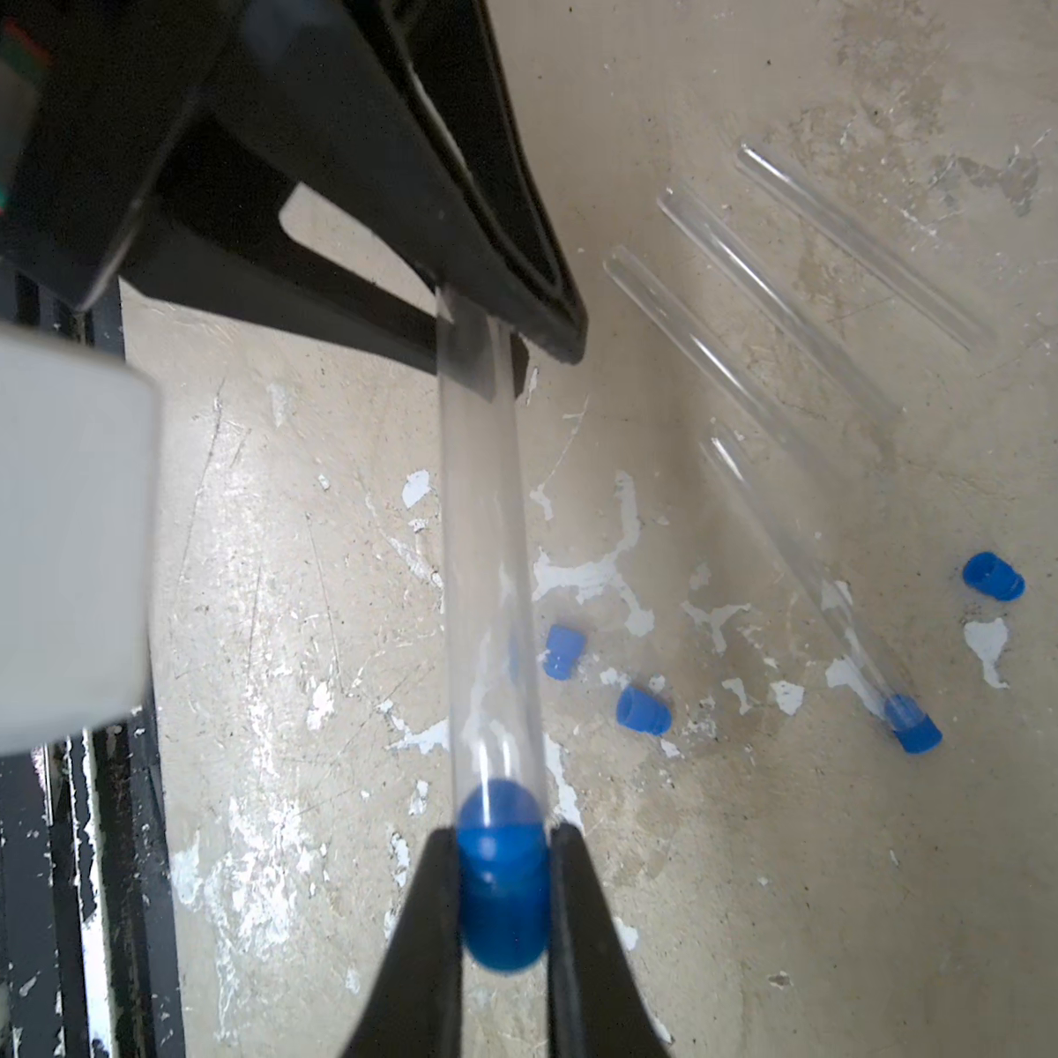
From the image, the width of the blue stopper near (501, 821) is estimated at 1.3 cm.
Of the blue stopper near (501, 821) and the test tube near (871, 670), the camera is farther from the test tube.
